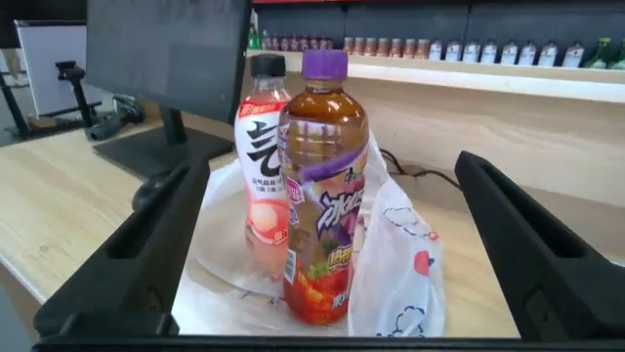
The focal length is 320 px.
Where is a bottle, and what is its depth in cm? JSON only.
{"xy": [324, 123], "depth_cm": 20.2}
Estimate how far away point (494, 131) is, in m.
0.511
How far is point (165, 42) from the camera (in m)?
0.540
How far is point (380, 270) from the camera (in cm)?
30.6
